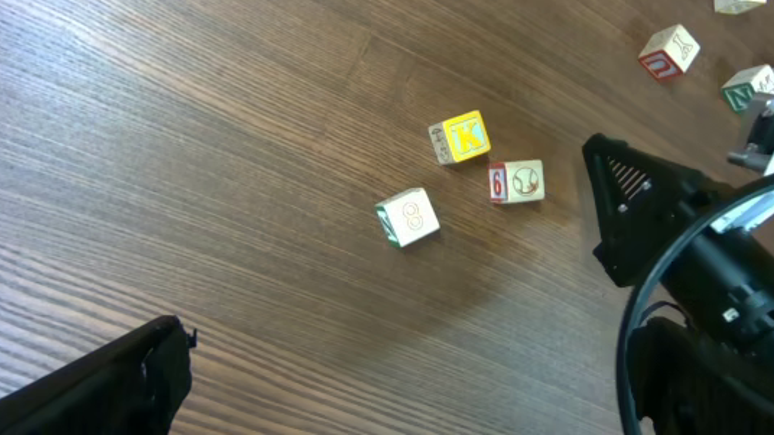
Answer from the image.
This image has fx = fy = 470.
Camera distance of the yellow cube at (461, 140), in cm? 32.2 cm.
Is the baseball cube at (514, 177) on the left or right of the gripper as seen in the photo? Right.
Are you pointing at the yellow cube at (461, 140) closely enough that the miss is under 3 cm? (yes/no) No.
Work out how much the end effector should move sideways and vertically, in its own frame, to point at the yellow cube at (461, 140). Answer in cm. Right by 3.0 cm, down by 4.8 cm.
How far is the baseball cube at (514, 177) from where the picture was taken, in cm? 33.3 cm.
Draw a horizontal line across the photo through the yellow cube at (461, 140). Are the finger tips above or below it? Below.
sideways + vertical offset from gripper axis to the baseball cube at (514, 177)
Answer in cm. Right by 6.9 cm, down by 7.5 cm.
